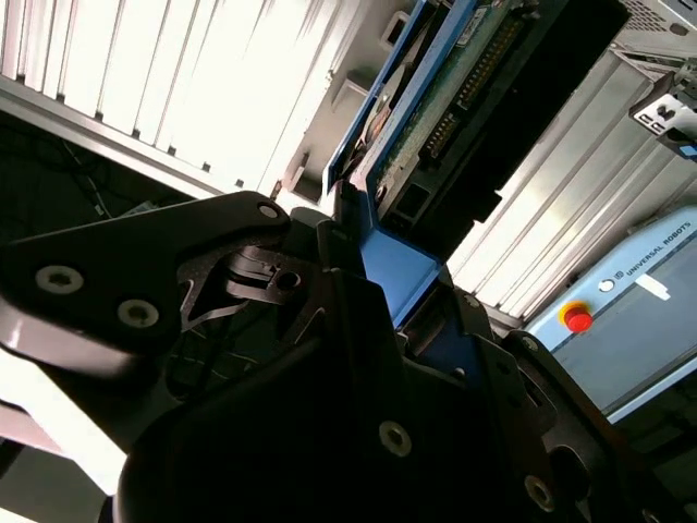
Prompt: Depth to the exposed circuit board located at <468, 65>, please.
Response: Maybe 12 centimetres.

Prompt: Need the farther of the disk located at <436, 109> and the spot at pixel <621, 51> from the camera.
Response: My answer is the spot at pixel <621, 51>.

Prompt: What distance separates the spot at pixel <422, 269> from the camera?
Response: Looks like 13 centimetres.

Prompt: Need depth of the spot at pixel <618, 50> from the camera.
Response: About 38 centimetres from the camera.

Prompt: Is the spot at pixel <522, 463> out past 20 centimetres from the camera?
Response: Nope

